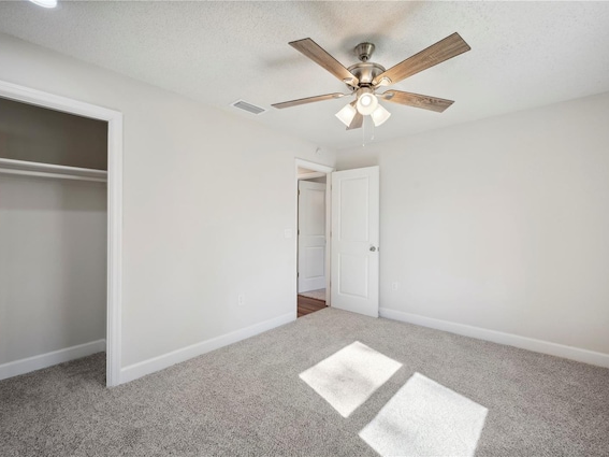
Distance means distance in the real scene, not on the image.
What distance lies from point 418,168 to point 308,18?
8.28ft

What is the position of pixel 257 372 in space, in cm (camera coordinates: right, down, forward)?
(-40, 124, 248)

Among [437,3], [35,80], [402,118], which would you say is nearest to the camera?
[437,3]

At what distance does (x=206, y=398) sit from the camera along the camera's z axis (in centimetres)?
211

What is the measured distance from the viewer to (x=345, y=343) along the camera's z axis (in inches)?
121

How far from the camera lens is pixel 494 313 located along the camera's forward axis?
3.10 meters

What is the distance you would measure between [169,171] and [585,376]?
13.1 ft

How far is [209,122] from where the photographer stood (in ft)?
9.57

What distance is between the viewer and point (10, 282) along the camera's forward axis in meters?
2.44

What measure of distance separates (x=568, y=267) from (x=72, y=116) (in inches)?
195

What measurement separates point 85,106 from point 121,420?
219 cm

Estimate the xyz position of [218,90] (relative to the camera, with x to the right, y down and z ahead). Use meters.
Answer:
(-0.76, -1.22, 2.58)

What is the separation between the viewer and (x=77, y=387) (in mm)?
2255

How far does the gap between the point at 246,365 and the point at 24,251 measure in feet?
6.99

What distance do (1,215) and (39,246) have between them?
0.35m

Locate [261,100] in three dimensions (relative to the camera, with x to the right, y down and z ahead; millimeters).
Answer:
(-403, -1210, 2734)

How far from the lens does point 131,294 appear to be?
239cm

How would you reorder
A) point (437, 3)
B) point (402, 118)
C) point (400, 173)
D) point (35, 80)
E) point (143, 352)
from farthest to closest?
1. point (400, 173)
2. point (402, 118)
3. point (143, 352)
4. point (35, 80)
5. point (437, 3)

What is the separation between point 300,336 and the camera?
3281 millimetres

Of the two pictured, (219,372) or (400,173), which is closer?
(219,372)

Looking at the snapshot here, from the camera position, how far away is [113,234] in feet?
7.44

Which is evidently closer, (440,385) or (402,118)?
(440,385)

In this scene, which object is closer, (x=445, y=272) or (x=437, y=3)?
(x=437, y=3)
